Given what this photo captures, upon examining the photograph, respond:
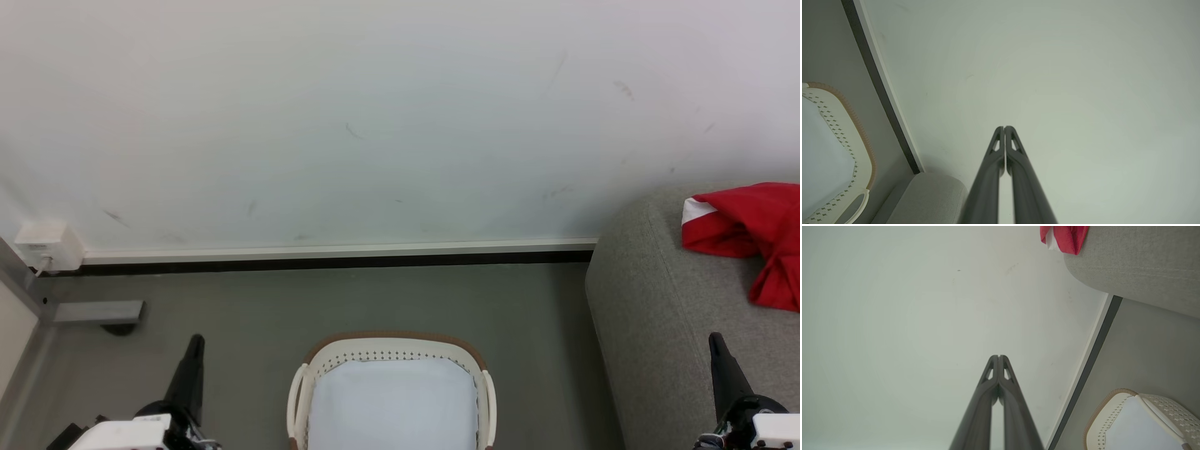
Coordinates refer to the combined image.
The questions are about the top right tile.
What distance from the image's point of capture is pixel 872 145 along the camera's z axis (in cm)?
56.6

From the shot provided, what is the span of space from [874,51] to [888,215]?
582 mm

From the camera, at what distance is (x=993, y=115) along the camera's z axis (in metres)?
0.633

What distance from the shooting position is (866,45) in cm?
48.9

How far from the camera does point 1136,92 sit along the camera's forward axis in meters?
0.555

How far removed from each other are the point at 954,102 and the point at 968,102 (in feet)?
0.187

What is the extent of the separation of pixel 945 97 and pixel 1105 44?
58.9 centimetres

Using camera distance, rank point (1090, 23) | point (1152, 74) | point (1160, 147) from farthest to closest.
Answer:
point (1160, 147) → point (1152, 74) → point (1090, 23)

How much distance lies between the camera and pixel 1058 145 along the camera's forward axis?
70.7 cm

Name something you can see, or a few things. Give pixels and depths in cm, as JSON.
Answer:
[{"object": "seat", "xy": [933, 196], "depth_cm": 59.4}]

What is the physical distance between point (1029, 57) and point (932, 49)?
32.6 cm

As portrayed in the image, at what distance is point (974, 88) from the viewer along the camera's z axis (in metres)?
0.570

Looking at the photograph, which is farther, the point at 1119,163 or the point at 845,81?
the point at 1119,163

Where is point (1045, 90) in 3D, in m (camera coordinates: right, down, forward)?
(0.165, -0.107, 0.570)

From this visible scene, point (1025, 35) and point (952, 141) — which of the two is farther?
point (952, 141)

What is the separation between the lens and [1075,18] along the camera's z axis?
1.469 feet

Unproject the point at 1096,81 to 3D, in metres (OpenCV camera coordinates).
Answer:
(0.343, -0.133, 0.545)

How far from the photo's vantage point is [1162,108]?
578mm
